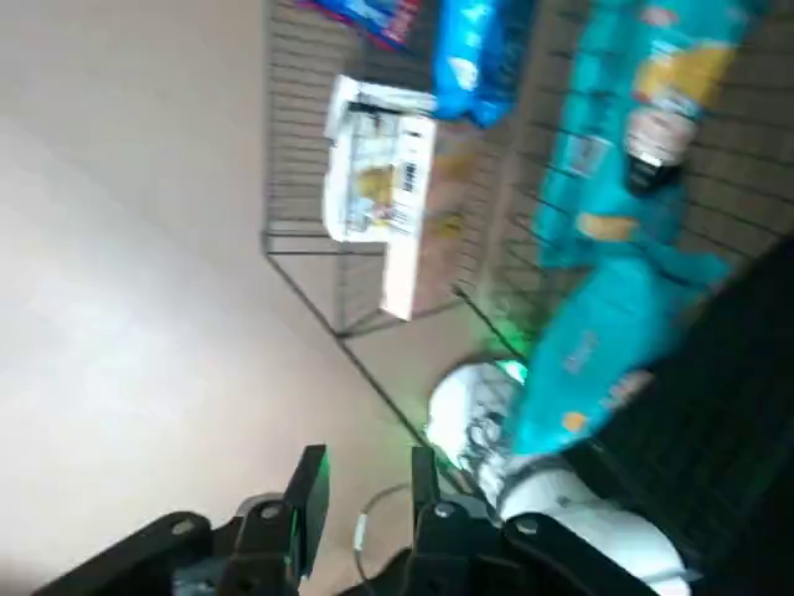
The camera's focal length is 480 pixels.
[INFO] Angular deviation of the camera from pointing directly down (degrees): 32
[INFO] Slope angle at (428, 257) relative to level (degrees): 36
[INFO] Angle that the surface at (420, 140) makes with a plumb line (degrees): 43
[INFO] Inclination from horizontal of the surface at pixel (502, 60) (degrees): 33
